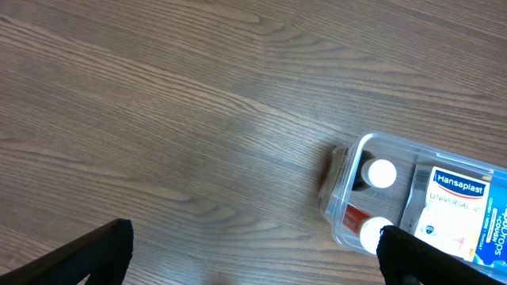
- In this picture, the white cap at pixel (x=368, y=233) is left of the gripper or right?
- For alignment with the white cap at pixel (x=368, y=233), the direction of travel is right.
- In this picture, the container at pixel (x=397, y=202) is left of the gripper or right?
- For alignment with the container at pixel (x=397, y=202), the direction of travel is right.
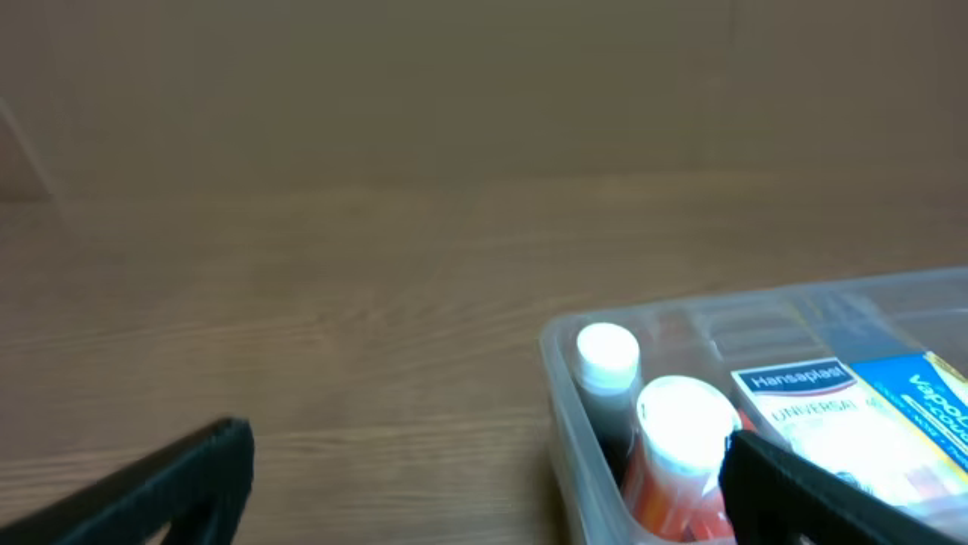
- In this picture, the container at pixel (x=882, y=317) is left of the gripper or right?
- For alignment with the container at pixel (x=882, y=317), the direction of travel is right.
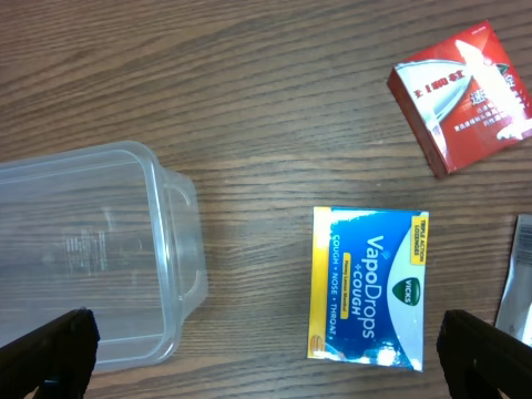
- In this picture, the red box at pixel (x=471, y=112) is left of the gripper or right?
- For alignment with the red box, the direction of travel is right.
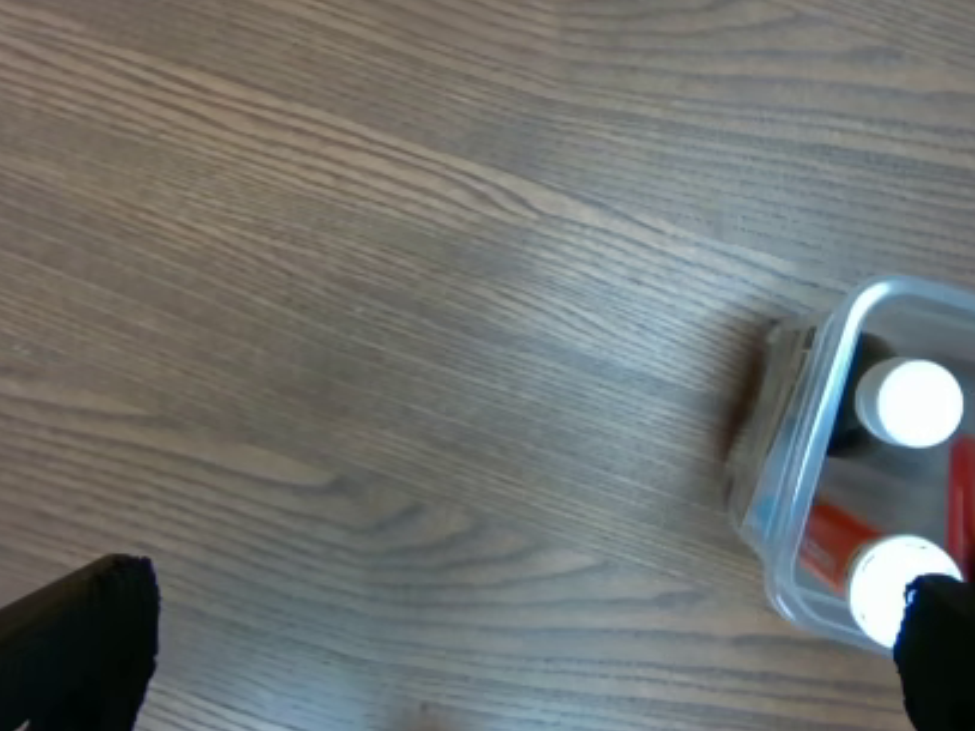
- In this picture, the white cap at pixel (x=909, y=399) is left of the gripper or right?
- For alignment with the white cap at pixel (x=909, y=399), the direction of travel is right.
